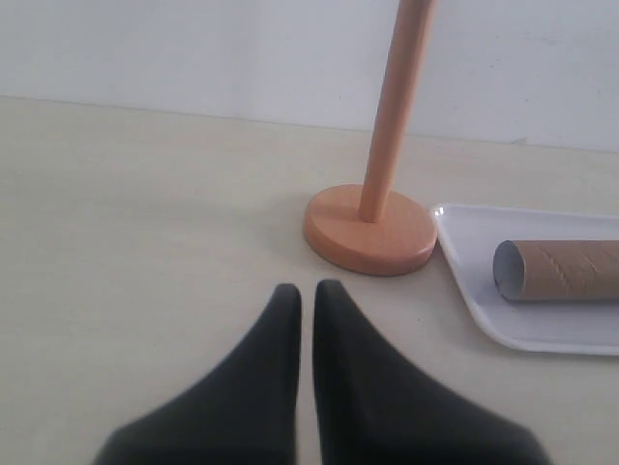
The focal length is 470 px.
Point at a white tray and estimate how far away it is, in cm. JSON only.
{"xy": [571, 328], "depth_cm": 37.6}
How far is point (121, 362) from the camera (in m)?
0.307
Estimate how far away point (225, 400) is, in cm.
6.5
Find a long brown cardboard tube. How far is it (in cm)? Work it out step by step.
Position in the image: (534, 270)
Endpoints: (556, 240), (556, 299)
Span in pixels = 299 - 240 = 59 px
Physical span ≈ 4.7 cm
Distance = focal length * physical span / span in pixels = 470 * 4.7 / 59 = 37.4 cm
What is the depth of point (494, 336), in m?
0.358
